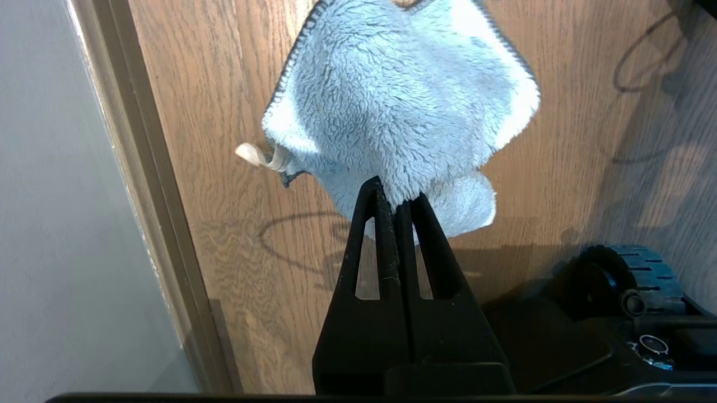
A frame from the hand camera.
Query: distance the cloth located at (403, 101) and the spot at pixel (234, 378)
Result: 68.2 centimetres
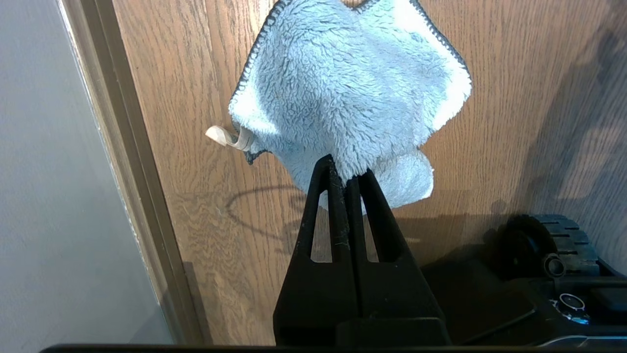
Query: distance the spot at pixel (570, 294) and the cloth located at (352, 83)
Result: 39.3 centimetres
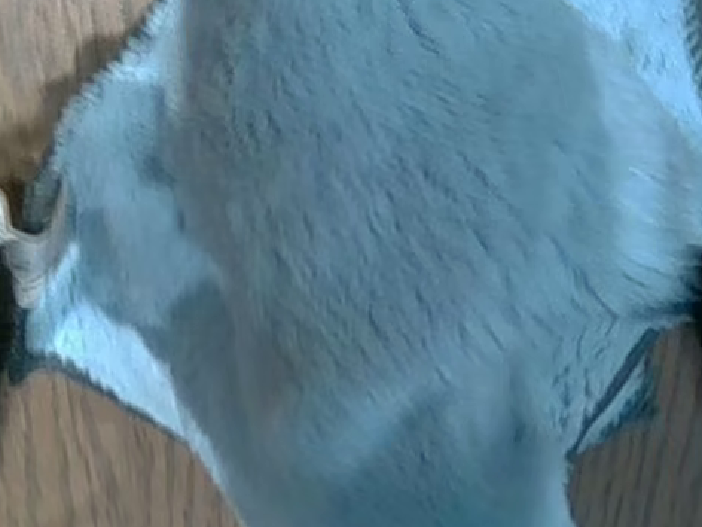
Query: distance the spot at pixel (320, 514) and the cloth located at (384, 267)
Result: 3.8 centimetres
